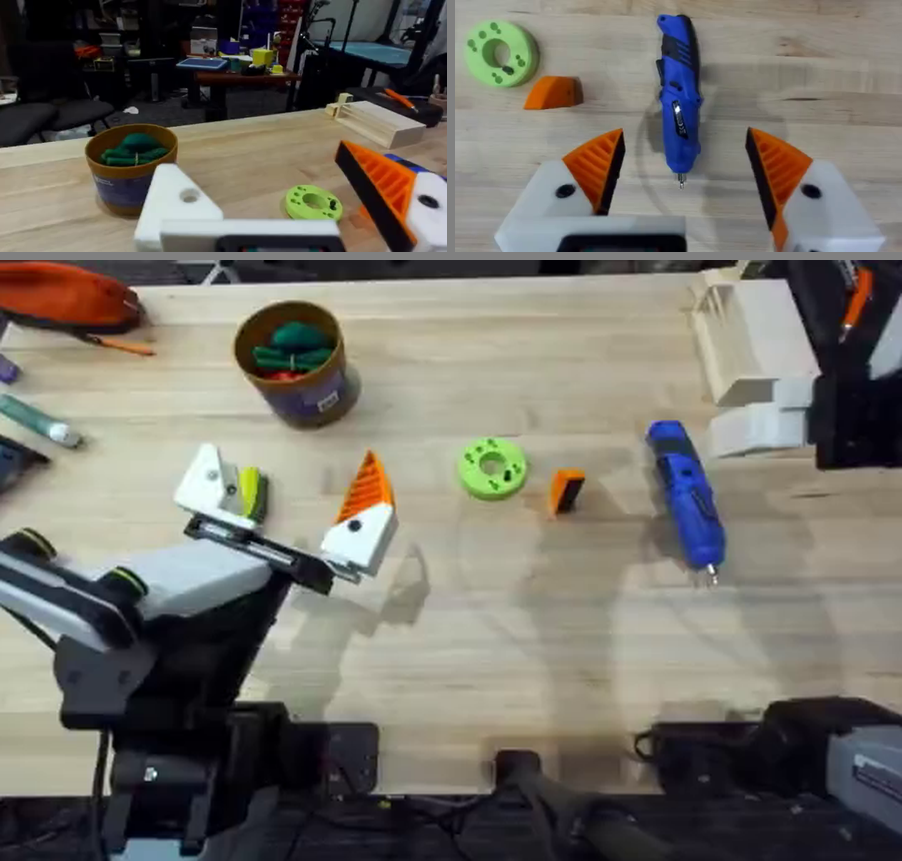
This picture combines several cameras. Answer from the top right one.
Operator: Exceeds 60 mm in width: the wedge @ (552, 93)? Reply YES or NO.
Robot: NO
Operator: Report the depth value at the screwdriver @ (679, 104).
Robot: approx. 318 mm
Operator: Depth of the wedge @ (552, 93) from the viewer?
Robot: approx. 295 mm
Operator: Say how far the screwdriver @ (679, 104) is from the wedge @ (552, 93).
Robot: approx. 150 mm
